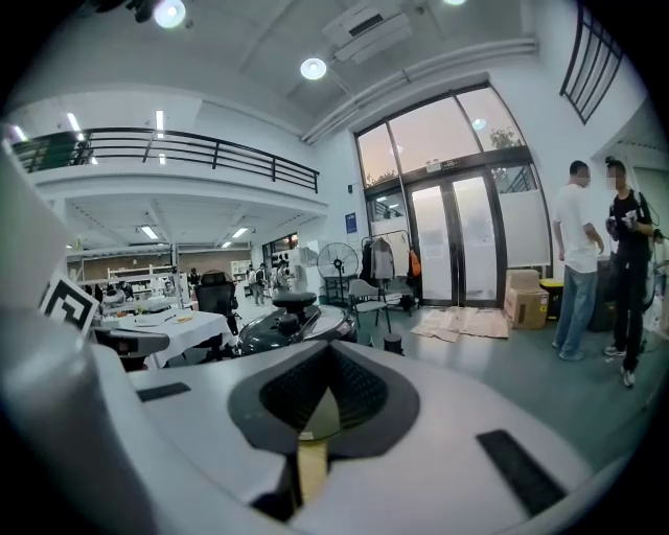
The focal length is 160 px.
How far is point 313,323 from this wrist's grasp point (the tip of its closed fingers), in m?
0.17

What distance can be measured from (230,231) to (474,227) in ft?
19.70

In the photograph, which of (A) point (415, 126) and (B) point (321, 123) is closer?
(A) point (415, 126)

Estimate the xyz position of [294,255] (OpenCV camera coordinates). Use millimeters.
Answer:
(-1102, -247, 4451)

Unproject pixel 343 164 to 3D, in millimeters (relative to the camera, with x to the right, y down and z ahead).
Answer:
(267, -2472, 3536)

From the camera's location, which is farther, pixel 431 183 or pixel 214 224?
pixel 214 224

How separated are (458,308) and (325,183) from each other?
13.711ft

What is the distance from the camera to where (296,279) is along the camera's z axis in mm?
4409

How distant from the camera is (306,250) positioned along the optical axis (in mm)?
4148

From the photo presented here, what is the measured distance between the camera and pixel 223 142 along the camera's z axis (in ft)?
7.45

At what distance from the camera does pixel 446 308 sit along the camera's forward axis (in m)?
2.46

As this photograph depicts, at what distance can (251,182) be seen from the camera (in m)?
2.54

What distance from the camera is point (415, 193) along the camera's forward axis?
110.34 inches

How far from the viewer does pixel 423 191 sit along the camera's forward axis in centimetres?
268.6

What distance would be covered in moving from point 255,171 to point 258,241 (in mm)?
3447

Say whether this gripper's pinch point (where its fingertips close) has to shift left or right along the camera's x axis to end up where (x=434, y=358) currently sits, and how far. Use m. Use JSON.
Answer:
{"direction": "right", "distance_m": 1.049}

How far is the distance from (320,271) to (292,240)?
222.0 centimetres

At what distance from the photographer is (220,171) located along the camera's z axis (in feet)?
7.01

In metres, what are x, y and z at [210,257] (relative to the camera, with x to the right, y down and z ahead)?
(-4.743, -0.252, 5.252)

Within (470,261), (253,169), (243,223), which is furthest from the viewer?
(243,223)

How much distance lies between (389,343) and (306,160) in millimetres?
4806

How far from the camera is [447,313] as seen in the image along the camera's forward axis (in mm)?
2269

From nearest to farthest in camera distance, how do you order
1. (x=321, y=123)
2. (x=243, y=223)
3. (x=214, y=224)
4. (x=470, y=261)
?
(x=470, y=261) → (x=321, y=123) → (x=214, y=224) → (x=243, y=223)

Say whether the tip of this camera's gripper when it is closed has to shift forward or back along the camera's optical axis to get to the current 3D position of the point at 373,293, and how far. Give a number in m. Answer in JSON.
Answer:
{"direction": "forward", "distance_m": 2.169}

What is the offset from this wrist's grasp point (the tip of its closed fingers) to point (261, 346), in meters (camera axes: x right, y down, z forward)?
(-0.101, 0.072, 0.106)

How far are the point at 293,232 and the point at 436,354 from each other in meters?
4.95

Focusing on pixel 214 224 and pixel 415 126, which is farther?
pixel 214 224
